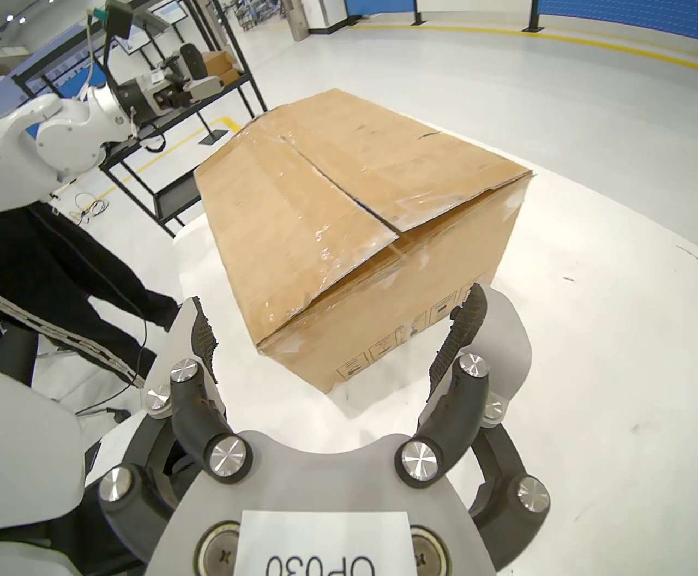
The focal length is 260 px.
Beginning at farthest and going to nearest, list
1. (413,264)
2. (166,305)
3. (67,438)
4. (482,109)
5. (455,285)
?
(482,109) → (166,305) → (67,438) → (455,285) → (413,264)

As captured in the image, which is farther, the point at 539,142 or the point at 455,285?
the point at 539,142

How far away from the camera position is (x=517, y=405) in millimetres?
252

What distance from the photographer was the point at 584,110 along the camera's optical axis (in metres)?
1.259

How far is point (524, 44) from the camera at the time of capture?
1.793 metres

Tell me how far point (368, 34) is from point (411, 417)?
13.369 feet

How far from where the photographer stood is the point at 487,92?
5.292ft

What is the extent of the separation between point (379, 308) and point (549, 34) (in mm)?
3019

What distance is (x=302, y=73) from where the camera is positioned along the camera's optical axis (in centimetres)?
280.2

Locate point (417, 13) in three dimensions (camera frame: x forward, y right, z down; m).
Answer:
(2.630, 0.971, -2.976)

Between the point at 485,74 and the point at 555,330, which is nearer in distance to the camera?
the point at 555,330

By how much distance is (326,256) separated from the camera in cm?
19.6

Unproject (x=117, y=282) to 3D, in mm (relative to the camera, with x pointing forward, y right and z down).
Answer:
(959, -774, -13)

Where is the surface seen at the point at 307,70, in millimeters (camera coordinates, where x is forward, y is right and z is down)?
(2821, -249, -2396)

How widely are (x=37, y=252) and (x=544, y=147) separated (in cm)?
204.4

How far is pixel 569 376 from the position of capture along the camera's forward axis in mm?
247

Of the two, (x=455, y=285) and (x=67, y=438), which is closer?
(x=455, y=285)

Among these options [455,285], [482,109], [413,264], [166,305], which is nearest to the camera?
[413,264]

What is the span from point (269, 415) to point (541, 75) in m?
2.431

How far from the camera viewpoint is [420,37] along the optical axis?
2.431 metres

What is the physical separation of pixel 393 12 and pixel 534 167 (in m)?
3.986

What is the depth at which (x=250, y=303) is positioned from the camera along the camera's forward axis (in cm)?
20.9

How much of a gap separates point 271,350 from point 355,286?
76 millimetres
